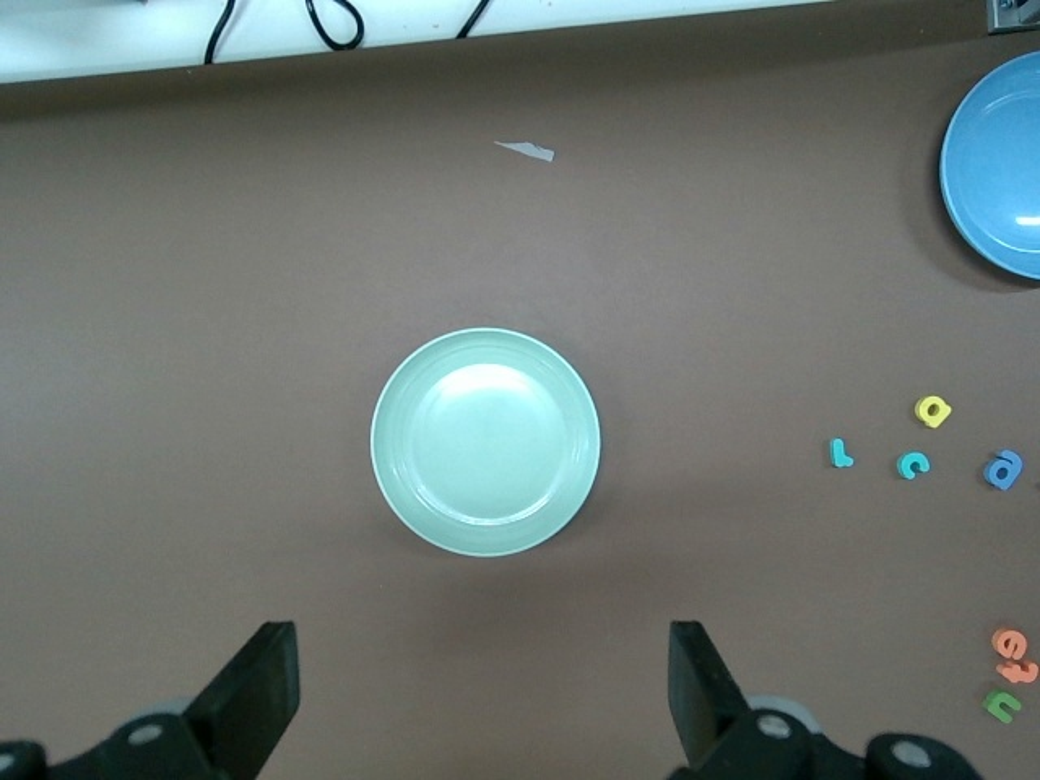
Pretend the robot grabs the green plate @ 485,423 and brings it to the blue plate @ 992,147. Does the gripper carry it left or right in the frame? right
In this gripper camera view, is the green plate @ 485,423 too wide to fit between fingers that open to 0.37 meters? Reply YES or NO. NO
Looking at the frame, which way is the blue plate @ 992,147 from the green plate @ 485,423, up or down? up
